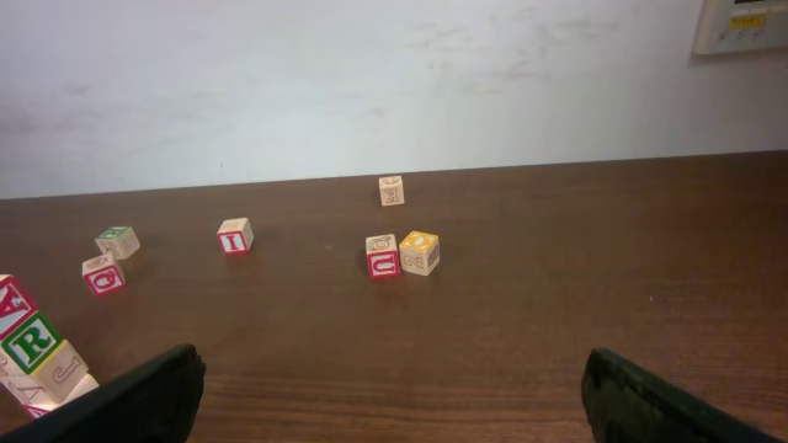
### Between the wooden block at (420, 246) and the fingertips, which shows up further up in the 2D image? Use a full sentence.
The wooden block at (420, 246) is further up in the 2D image.

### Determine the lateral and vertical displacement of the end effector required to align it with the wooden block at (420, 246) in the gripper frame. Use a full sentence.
It's 1.1 inches to the right and 4.5 inches down in the gripper's frame.

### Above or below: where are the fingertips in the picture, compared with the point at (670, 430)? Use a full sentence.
In the picture, the fingertips are above the point at (670, 430).

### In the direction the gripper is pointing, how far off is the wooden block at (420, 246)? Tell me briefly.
About 10.8 inches along the axis.

